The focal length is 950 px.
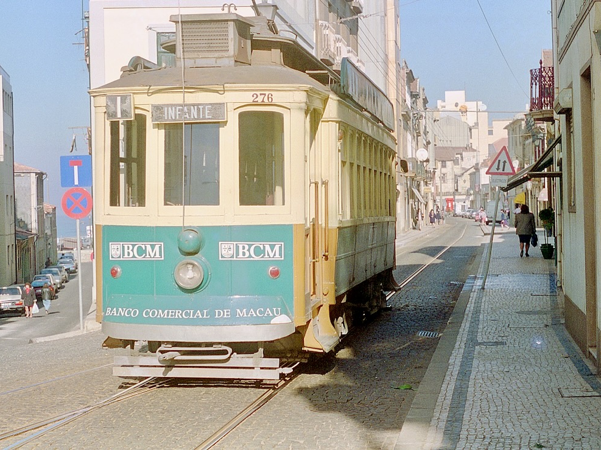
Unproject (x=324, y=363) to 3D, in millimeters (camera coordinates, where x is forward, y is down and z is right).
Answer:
(11656, 1700, 298)

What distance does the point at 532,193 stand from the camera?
6498 centimetres

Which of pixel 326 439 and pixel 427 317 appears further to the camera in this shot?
pixel 427 317

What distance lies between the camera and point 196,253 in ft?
30.1

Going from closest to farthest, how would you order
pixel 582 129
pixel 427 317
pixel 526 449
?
pixel 526 449 < pixel 582 129 < pixel 427 317

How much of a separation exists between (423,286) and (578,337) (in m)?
11.1

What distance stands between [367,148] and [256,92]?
4.10m

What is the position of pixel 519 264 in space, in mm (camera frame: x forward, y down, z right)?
(28303, 1181, 6468)

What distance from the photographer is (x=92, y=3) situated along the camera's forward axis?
1219 inches

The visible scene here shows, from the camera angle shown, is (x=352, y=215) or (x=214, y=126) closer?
(x=214, y=126)

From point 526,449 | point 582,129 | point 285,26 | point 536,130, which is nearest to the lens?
point 526,449

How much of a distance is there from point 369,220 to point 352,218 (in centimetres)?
178

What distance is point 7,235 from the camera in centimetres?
6187

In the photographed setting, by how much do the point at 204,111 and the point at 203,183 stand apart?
70cm

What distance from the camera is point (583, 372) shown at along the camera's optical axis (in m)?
10.3

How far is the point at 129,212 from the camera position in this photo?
9372 millimetres

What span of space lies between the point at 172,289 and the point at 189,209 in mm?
793

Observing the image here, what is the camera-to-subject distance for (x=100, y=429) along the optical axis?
789cm

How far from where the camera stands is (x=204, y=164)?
9.25 metres

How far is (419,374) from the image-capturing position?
1113 centimetres

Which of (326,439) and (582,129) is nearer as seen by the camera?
(326,439)

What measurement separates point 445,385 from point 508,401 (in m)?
1.04

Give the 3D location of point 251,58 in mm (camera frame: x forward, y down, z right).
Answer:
(10589, -1862, -552)
